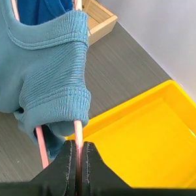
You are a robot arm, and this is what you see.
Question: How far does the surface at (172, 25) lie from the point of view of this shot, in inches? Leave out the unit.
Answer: 29.4

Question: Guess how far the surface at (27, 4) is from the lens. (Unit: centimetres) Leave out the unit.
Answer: 40.6

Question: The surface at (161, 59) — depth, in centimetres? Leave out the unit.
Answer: 81.4

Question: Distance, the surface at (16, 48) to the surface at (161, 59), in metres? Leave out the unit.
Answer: 0.679

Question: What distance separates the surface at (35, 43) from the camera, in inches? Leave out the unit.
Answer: 6.6

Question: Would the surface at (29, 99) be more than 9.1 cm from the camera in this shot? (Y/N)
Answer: Y

